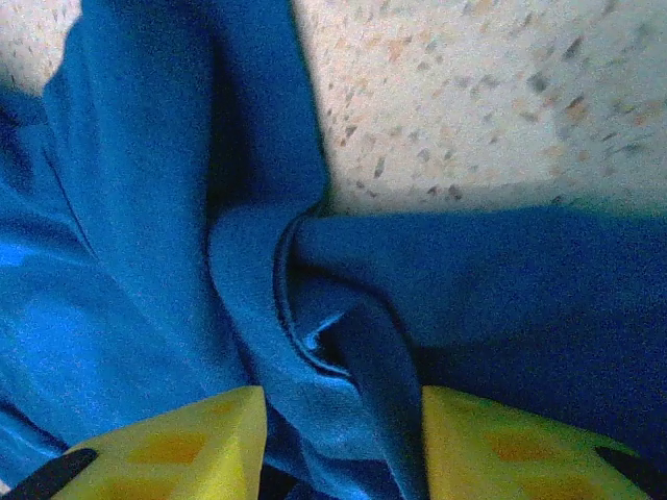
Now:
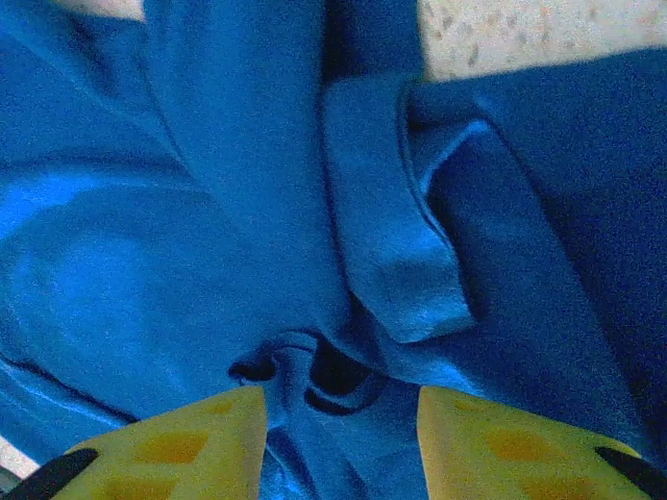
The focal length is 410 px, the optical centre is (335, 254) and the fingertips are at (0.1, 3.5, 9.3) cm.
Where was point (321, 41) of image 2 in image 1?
[204, 177]
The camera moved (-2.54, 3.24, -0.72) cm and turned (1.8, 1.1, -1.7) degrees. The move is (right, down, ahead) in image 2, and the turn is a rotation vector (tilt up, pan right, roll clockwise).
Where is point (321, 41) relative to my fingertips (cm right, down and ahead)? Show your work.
In image 1: (204, 177)
Lens distortion: small
With the camera's turn undone = (204, 177) rotated by (-1.8, -1.1, 1.7) degrees = (198, 186)
Shift in y = 186 - 41 = 145 px
Pixels from centre = 186 - 254 = -68 px
Depth = (focal length * move down - pixels from centre * move ahead) / shift = (410 * 3.24 - (-68) * (-0.72)) / 145 = (1328.4 - 48.96) / 145 = 1279.44 / 145 = 8.8 cm
Right of the camera = (x - centre x) * depth / focal length = (321 - 335) * 8.8 / 410 = -0.3 cm
Down from the camera = (y - centre y) * depth / focal length = (41 - 254) * 8.8 / 410 = -4.6 cm
From the fingertips = (right, down, depth) - fingertips = (-0.3, -4.6, 8.8) - (0.1, 3.5, 9.3) = (-0.4, -8.1, -0.5) cm
If I closed now, would that point be between the fingertips? no
